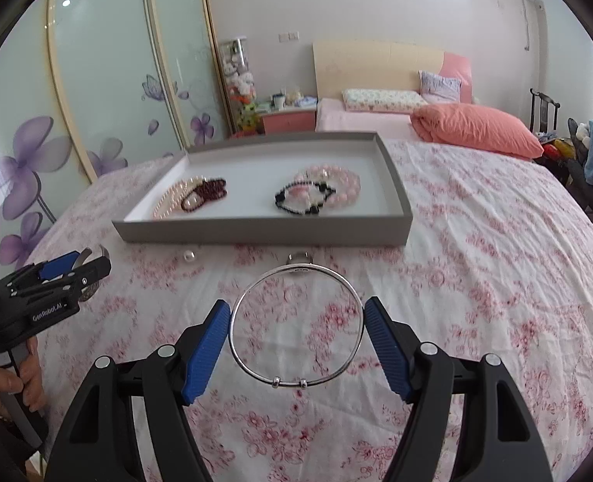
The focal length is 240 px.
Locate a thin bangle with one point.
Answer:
[296,324]

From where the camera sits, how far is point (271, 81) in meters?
1.826

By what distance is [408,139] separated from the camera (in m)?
1.100

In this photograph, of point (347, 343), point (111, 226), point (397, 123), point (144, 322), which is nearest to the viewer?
point (347, 343)

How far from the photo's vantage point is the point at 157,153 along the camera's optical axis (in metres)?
1.214

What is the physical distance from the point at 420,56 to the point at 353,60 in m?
0.611

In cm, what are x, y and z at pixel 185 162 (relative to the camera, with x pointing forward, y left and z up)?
(37.6, 19.7, 13.8)

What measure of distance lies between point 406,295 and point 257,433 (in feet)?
0.452

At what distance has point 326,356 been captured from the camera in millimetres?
137

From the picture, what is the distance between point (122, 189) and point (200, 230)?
1.094 feet

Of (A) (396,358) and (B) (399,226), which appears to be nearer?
(A) (396,358)

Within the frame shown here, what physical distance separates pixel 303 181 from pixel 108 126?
1184 mm

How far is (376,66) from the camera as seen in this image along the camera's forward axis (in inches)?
61.01

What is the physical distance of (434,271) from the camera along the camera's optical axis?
170 mm

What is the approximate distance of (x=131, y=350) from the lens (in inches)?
5.75

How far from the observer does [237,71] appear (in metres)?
1.613

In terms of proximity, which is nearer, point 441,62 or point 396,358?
point 396,358

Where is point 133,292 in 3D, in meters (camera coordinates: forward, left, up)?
(0.191, 0.160, -0.051)
